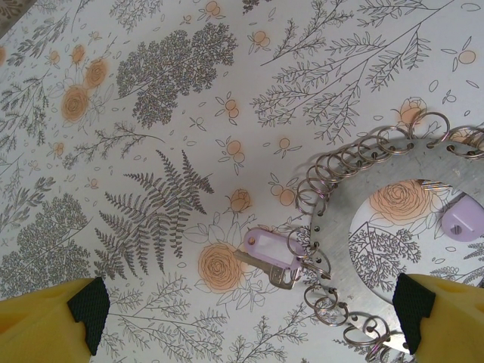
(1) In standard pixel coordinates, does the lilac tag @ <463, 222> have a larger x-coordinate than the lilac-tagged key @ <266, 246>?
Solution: Yes
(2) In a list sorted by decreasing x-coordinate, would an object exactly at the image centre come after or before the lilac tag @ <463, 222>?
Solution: After
